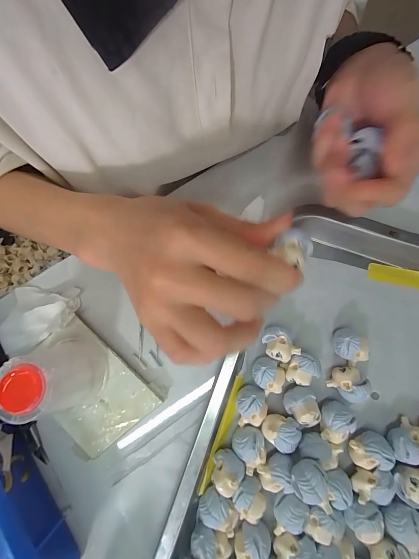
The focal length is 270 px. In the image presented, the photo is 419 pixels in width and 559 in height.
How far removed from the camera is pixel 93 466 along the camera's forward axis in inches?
8.60

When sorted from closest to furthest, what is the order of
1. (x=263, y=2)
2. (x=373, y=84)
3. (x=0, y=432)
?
(x=263, y=2) → (x=373, y=84) → (x=0, y=432)

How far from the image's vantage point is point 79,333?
0.766 feet

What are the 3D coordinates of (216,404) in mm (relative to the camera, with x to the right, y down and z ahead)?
(5, 94, 205)

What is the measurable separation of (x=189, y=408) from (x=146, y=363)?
52 mm

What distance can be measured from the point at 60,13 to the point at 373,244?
9.93 inches

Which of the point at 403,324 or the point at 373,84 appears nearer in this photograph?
the point at 373,84

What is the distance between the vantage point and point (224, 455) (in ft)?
0.657

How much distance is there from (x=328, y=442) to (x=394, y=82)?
244mm

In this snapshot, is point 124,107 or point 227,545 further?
point 227,545

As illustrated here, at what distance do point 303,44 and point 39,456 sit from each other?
36.7 cm

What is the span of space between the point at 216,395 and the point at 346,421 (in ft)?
0.311

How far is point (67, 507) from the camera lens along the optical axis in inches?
8.58

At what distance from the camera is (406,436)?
195mm

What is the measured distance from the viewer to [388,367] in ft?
0.728

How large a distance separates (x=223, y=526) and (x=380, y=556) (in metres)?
0.105

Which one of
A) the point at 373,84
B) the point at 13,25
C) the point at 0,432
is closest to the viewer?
the point at 13,25

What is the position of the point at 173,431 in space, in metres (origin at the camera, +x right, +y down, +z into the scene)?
(-0.029, 0.122, 0.219)

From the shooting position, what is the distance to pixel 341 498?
0.187 metres

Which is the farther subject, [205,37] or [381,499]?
[381,499]

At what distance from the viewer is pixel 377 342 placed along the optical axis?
0.226 meters

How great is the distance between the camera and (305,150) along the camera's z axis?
0.261 metres

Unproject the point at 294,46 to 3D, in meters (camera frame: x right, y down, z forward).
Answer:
(0.058, -0.158, 0.184)
